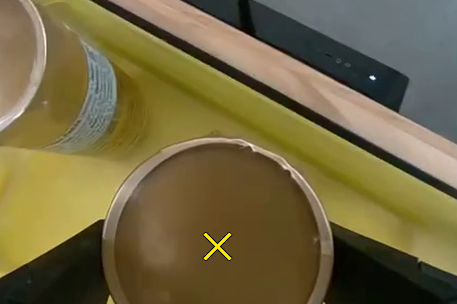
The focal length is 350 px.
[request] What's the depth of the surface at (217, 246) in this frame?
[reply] 91 mm
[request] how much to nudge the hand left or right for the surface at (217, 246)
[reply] 2 mm to the left
